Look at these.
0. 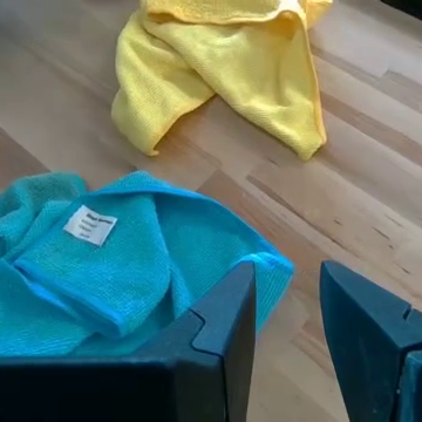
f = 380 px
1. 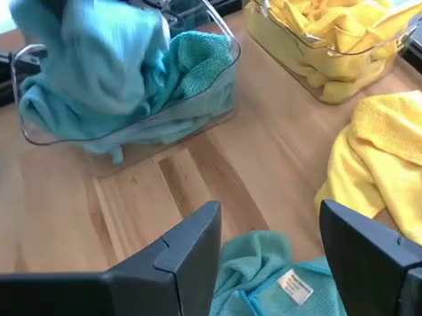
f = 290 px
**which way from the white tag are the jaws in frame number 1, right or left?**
left

